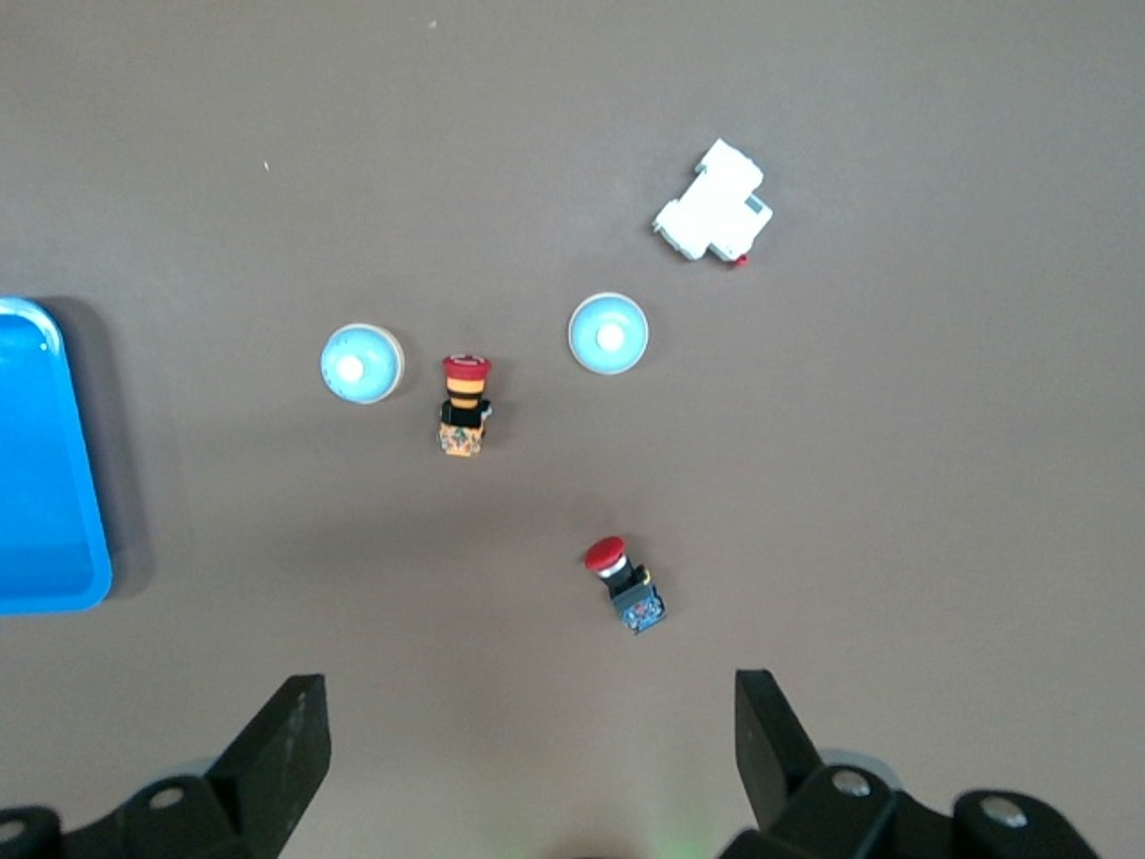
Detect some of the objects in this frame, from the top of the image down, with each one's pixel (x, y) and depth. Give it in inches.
- white toy car: [721, 212], 20.0 in
- toy figurine: [464, 416], 21.7 in
- blue plastic tray: [54, 557], 23.8 in
- toy figurine: [634, 598], 22.8 in

